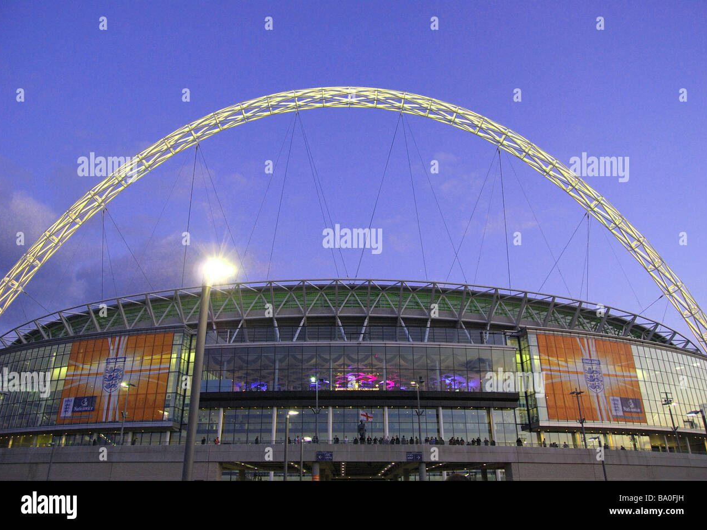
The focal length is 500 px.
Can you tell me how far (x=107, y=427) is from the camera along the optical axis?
58.8m

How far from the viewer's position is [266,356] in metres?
62.7

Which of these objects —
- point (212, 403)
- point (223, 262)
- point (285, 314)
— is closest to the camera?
point (223, 262)

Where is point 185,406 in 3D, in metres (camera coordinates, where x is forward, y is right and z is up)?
(60.80, -20.48, -17.32)

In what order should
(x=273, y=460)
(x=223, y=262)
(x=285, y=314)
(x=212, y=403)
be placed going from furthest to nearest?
(x=285, y=314)
(x=212, y=403)
(x=273, y=460)
(x=223, y=262)

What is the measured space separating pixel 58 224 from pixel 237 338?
26593 millimetres

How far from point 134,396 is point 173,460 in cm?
1817

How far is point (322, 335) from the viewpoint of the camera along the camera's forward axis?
66.2 m

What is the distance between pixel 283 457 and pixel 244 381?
57.8 ft

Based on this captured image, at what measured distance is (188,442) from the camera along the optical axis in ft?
36.6

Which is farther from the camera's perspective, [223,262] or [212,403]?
[212,403]

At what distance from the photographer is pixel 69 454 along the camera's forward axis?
153ft

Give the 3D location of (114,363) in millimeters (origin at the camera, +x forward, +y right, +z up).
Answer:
(63027, -30262, -12500)

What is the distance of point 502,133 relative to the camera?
2336 inches

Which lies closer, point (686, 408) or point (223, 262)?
point (223, 262)

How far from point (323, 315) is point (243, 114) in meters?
30.1

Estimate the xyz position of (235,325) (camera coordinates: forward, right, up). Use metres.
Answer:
(74.09, -17.63, -9.01)

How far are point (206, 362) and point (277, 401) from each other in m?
11.0

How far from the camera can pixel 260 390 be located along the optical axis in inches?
2386

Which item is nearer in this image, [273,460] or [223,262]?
[223,262]

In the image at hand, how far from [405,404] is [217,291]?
32379 mm

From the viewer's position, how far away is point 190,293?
74759 mm

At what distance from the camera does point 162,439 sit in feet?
195
